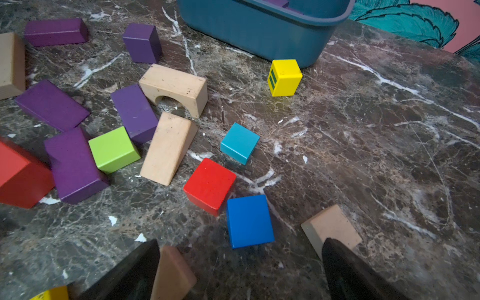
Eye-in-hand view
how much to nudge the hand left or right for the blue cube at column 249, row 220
Should be 7 mm right.
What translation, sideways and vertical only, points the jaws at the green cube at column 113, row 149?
110 mm left and 25 mm up should do it.
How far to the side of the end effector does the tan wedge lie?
Roughly 63 mm left.
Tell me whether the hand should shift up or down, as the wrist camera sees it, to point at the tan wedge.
Head up to aim at the tan wedge.
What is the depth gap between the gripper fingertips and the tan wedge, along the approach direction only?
Still 76 mm.
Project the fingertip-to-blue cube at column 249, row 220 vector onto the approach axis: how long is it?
It's 23 mm.
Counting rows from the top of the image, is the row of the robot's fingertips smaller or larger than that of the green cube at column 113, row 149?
The row number is larger for the robot's fingertips.
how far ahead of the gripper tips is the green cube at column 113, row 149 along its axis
70 mm along the approach axis.
